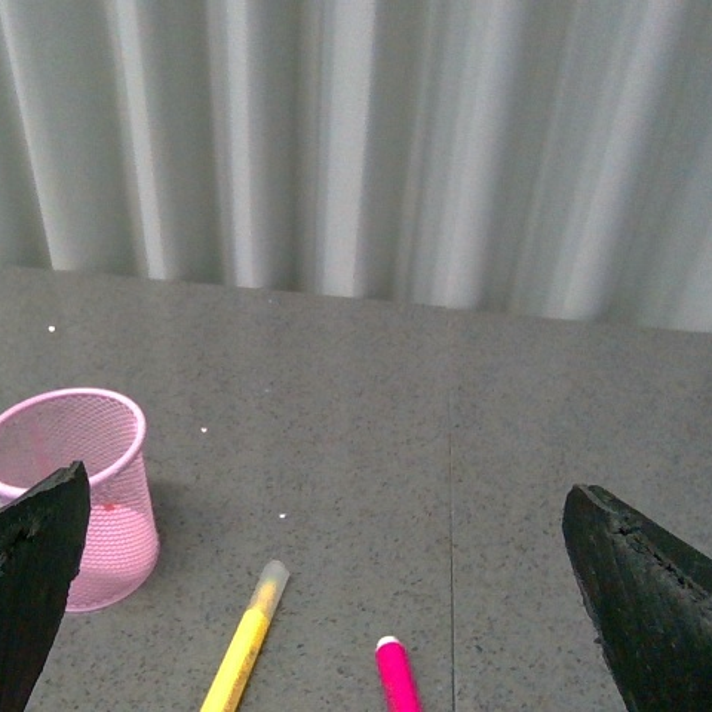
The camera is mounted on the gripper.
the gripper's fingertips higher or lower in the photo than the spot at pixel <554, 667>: higher
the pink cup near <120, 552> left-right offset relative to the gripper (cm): left 9.7
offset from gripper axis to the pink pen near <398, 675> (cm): right 5.0, down 21.0
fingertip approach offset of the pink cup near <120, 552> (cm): 15.5
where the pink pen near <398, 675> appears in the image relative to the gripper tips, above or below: below
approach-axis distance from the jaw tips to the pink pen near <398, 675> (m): 0.098
